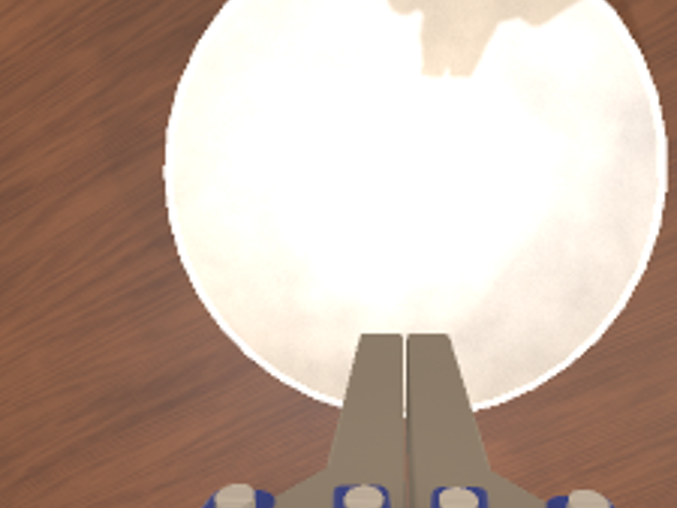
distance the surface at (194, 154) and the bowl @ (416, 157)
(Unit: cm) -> 8.9 cm
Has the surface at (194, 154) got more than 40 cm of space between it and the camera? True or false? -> false
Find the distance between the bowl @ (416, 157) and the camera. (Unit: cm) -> 25.6 cm
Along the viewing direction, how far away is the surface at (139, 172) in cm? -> 27.8 cm
